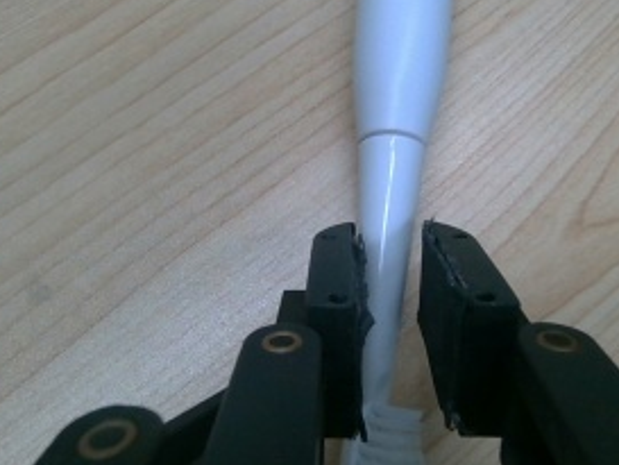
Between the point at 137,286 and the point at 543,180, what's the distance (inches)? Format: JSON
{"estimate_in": 4.2}
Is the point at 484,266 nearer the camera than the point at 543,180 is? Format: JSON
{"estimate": true}
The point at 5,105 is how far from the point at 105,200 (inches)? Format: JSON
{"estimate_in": 1.6}
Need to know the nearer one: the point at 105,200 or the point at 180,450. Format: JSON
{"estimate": "point at 180,450"}
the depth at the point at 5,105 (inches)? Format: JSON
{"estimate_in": 5.4}
